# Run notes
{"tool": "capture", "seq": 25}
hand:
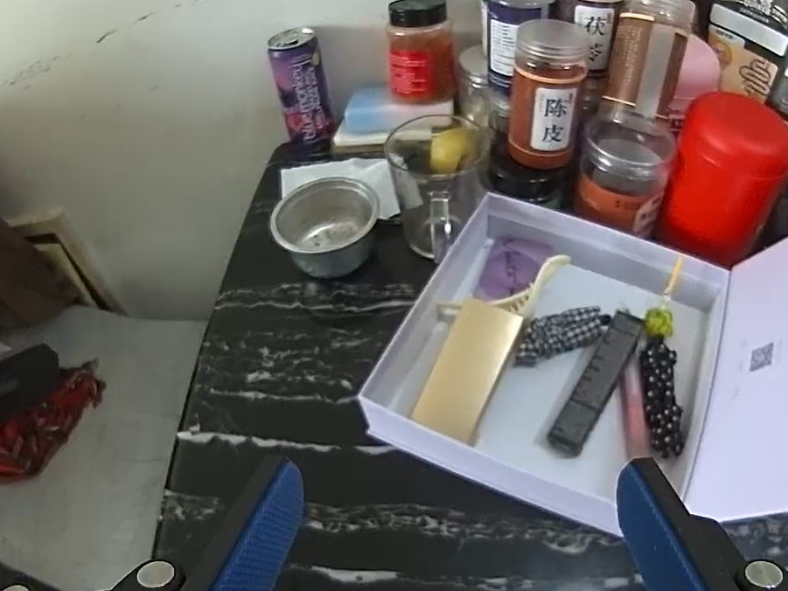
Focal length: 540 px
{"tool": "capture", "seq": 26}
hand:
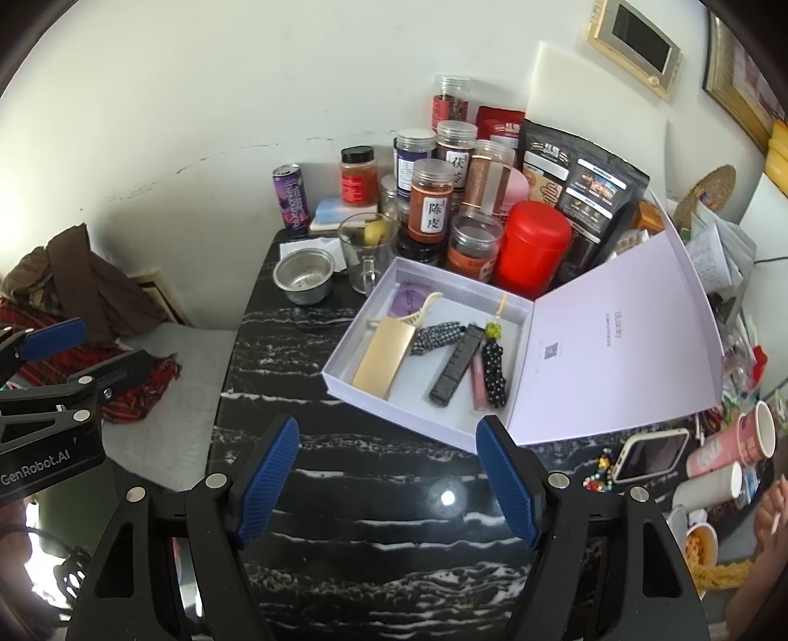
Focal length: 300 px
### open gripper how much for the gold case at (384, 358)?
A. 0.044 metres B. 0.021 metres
A

